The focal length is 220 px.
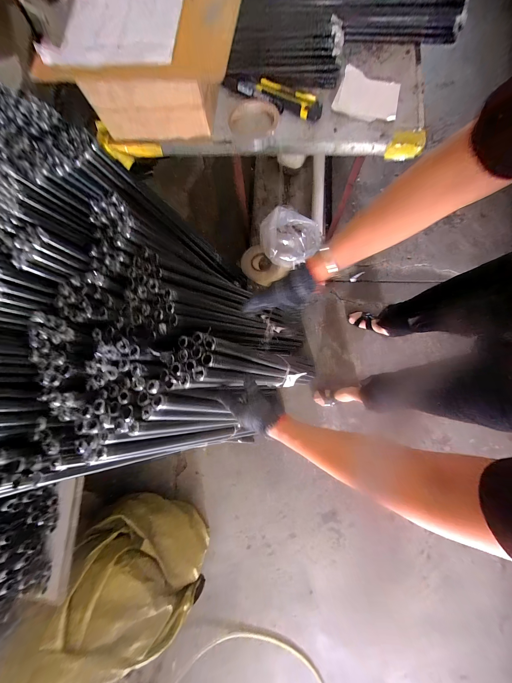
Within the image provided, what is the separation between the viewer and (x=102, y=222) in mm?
489

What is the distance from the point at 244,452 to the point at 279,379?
0.632 meters

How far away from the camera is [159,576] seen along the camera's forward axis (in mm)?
795

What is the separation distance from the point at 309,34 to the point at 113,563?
151.2cm

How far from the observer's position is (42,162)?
0.410m

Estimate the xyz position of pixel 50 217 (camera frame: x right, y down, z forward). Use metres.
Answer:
(-0.400, -0.241, 0.427)

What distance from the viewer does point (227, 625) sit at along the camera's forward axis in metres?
1.010

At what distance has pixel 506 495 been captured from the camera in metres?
0.196

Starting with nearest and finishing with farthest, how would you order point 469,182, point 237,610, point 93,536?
1. point 469,182
2. point 93,536
3. point 237,610

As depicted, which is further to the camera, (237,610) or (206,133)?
(237,610)

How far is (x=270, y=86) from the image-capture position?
408 mm

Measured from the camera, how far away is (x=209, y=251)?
80.3 centimetres

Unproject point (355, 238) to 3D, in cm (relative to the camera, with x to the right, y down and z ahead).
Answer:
(15.5, -16.0, 34.1)

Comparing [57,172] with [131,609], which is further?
[131,609]

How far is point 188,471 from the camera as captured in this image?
1.095 metres

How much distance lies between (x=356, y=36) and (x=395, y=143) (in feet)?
0.763

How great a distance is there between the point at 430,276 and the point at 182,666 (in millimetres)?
2168

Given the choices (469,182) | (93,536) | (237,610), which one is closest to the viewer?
(469,182)

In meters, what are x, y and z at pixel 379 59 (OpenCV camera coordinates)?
(0.231, -0.529, 0.413)

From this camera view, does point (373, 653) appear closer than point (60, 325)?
No

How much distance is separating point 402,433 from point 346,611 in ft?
2.971

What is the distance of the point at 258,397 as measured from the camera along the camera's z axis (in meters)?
0.421

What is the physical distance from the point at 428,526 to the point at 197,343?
1.325 ft
